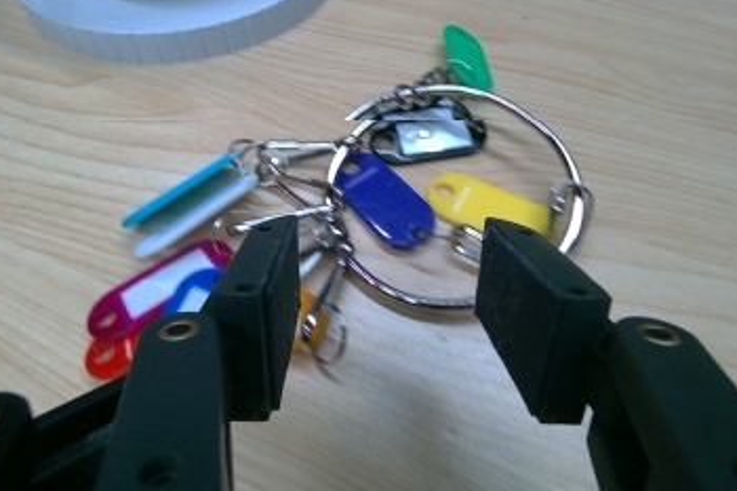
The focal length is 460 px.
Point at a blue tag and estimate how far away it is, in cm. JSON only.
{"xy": [388, 205], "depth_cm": 16.4}
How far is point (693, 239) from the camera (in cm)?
16.3
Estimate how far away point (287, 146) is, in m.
0.182
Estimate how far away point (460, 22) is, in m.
0.230
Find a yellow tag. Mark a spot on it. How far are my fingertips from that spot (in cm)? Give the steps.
Where the fingertips would meet: pixel (389, 264), depth ≈ 11.2 cm
Yellow tag: pixel (466, 201), depth ≈ 16.7 cm
Forward = object depth - fingertip depth = 16.7 - 11.2 = 5.5 cm
Right of the fingertips ≈ 3.3 cm
Down from the fingertips ≈ -2.0 cm
Total distance = √(forward² + right² + down²) = √(5.5² + 3.3² + (-2.0)²) = 6.7 cm
